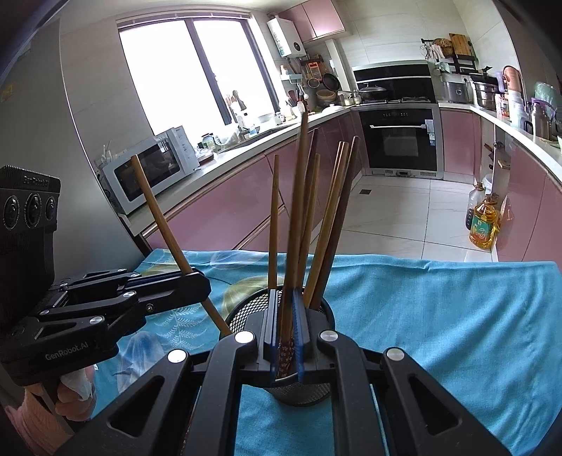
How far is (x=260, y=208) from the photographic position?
108.6 centimetres

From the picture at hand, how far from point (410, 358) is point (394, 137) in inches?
88.72

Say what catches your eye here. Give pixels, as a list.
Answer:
- black mesh holder [242,315]

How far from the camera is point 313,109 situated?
6.901ft

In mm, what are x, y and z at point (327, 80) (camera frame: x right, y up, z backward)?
(552, 1961, -2016)

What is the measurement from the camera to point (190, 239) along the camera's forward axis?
2.628 feet

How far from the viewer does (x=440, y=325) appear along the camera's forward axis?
0.18 meters

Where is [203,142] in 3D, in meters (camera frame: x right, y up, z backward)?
(-0.561, 0.718, -1.352)

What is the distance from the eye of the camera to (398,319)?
20.9 cm

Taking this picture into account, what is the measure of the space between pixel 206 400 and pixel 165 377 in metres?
0.02

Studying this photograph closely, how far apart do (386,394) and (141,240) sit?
0.80 meters

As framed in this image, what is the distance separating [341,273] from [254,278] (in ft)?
0.46

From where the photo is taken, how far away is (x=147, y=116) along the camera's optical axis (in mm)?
1047

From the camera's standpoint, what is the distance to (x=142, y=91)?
954mm

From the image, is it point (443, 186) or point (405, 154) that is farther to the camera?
point (405, 154)

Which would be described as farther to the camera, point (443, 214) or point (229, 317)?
point (443, 214)

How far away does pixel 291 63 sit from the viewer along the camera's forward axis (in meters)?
1.77

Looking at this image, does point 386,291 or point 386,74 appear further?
point 386,74
